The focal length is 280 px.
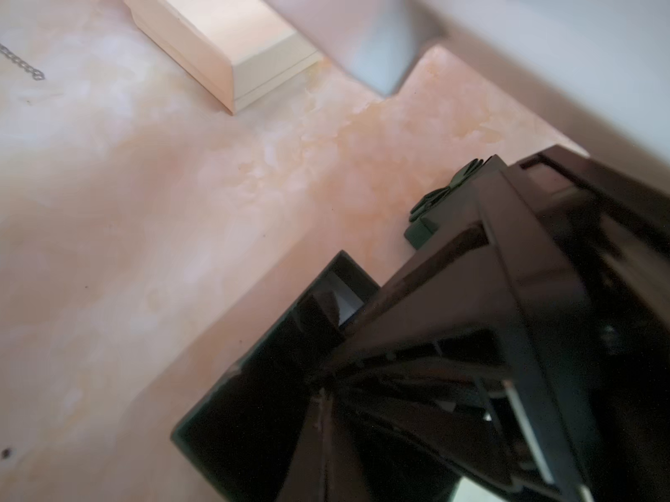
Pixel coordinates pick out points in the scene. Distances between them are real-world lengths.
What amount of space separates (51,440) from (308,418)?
3.67 inches

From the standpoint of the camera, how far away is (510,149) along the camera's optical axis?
228 millimetres

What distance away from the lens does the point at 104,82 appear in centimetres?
15.0

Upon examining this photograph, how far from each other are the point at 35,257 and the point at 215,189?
0.08 m

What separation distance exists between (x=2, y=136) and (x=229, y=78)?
10.7 cm

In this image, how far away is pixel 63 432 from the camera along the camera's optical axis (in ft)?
0.32

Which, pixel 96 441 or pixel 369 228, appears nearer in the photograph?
pixel 96 441

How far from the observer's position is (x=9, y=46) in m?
0.14

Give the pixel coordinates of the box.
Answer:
[251,382]

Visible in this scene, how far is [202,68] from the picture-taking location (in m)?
0.15

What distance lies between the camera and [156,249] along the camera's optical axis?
0.13m

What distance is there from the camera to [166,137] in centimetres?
14.8

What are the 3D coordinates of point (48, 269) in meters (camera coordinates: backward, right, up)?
(-0.112, -0.118, -0.007)

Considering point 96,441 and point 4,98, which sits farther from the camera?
point 4,98

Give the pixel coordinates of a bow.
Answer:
(466,174)

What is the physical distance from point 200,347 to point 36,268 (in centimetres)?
7.3

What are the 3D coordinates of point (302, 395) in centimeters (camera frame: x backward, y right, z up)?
(-10.1, -1.2, -4.8)

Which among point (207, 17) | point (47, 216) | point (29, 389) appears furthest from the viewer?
point (207, 17)

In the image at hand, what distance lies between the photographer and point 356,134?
0.19 m
